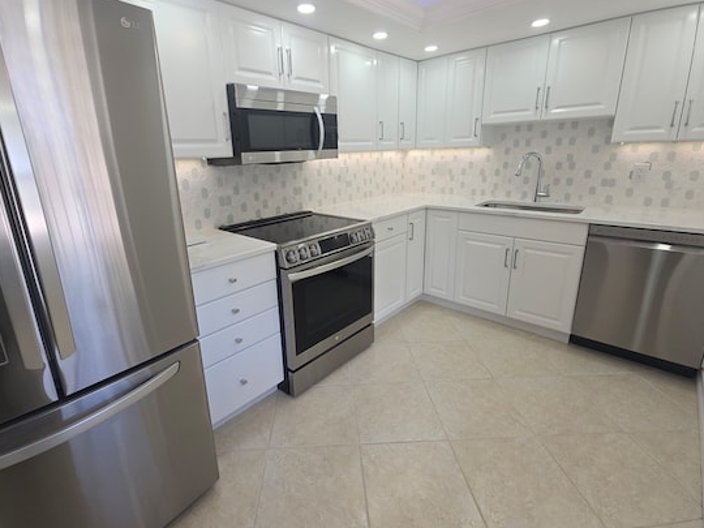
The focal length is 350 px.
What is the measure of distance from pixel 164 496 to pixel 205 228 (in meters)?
1.45

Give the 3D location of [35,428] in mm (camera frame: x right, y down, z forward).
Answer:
(-903, 466, 970)

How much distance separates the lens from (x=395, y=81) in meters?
3.10

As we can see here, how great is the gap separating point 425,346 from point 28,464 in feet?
7.66

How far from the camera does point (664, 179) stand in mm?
2693

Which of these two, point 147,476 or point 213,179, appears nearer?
point 147,476

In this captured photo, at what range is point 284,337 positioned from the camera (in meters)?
2.09

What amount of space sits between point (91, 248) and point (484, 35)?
9.76 feet

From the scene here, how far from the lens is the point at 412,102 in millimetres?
3350

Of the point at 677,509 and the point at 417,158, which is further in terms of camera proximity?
the point at 417,158

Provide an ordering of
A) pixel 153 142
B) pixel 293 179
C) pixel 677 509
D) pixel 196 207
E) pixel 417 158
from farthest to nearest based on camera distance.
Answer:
pixel 417 158
pixel 293 179
pixel 196 207
pixel 677 509
pixel 153 142

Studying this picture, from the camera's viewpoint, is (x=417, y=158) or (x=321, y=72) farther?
(x=417, y=158)

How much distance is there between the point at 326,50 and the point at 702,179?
8.95 ft

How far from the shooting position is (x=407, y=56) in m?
3.16

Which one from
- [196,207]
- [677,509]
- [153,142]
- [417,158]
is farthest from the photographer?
[417,158]

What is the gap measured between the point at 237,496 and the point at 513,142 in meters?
3.29

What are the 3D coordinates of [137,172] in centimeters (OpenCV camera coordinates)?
(-68, -29, 106)

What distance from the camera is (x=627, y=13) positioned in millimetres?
2351

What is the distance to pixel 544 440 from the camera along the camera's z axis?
6.39 feet

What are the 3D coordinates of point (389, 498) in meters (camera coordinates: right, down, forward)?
(0.15, 1.02, 1.62)

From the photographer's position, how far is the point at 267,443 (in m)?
1.87

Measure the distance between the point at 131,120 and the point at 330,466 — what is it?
1690 millimetres

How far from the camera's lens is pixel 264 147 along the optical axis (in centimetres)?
202
